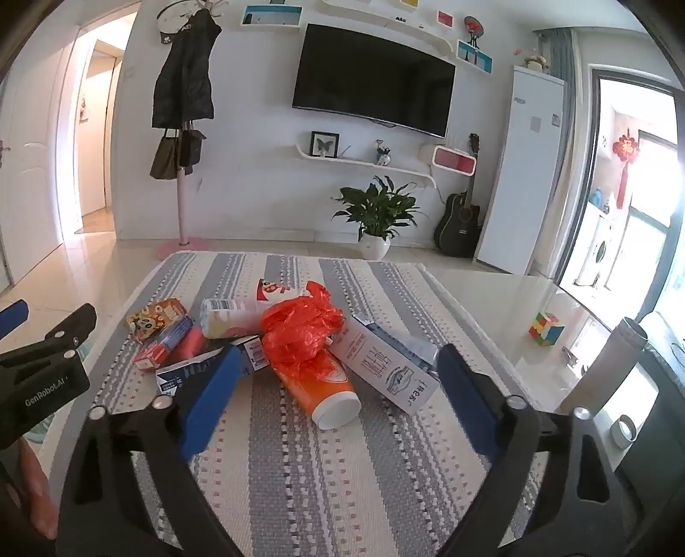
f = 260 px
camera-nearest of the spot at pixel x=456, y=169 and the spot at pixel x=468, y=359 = spot at pixel x=468, y=359
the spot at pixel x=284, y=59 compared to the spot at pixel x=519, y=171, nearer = spot at pixel x=284, y=59
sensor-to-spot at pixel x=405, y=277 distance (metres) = 0.7
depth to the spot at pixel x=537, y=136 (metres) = 1.3
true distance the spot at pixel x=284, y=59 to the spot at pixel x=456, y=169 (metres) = 1.4
